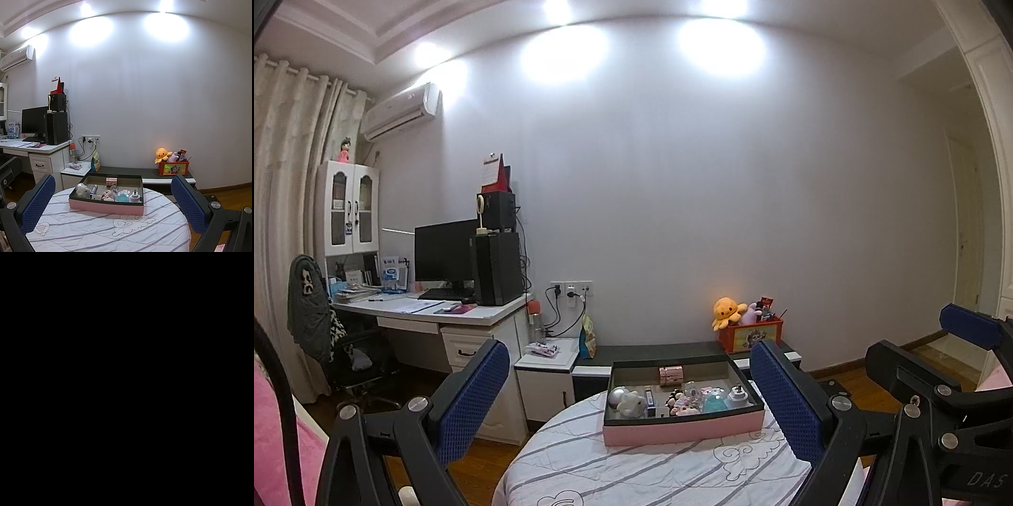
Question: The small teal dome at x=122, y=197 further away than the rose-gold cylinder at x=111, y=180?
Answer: No.

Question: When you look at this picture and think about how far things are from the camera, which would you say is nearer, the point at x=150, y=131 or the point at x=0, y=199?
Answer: The point at x=0, y=199.

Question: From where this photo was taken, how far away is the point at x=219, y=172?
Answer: 1.486m.

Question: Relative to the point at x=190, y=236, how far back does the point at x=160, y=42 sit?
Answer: 1.186m.

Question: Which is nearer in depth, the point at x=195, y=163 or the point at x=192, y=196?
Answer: The point at x=192, y=196.

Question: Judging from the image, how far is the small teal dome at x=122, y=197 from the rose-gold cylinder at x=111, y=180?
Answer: 0.142m.

